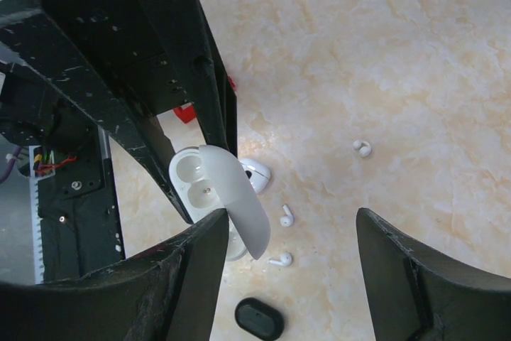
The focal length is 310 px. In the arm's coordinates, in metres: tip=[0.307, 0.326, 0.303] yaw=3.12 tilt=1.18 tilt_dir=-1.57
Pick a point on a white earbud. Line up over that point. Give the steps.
White earbud: pixel (284, 262)
Spot straight below the gripper: (307, 251)
Error right in the picture ≈ -0.031 m
Error up in the picture ≈ -0.015 m
Picture right, in the arm's axes = (cos(yaw), sin(yaw)) = (cos(3.12), sin(3.12)) = (-1.000, 0.022)
Picture up, in the arm's axes = (-sin(yaw), cos(yaw)) = (-0.022, -1.000)
Move = error right × picture right + error up × picture up = -0.031 × (-1.000, 0.022) + (-0.015) × (-0.022, -1.000) = (0.031, 0.014) m
Target = tip + move = (0.307, 0.326) + (0.031, 0.014) = (0.338, 0.340) m
Length of the move = √(0.031² + 0.014²) = 0.034 m
Already lined up (within 0.02 m)? 0.034 ≥ 0.02, so no
